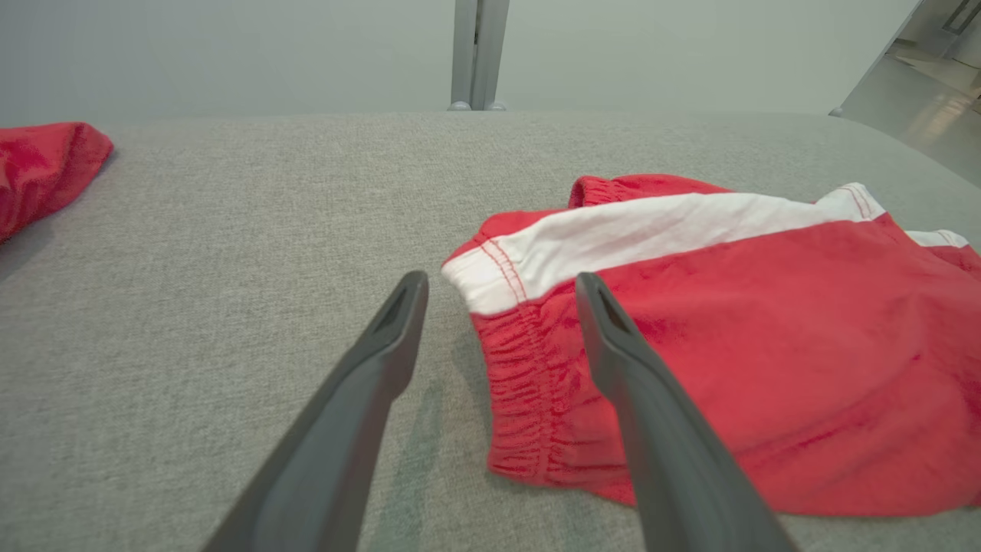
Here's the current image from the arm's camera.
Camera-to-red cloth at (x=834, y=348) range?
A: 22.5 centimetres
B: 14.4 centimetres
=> B: 14.4 centimetres
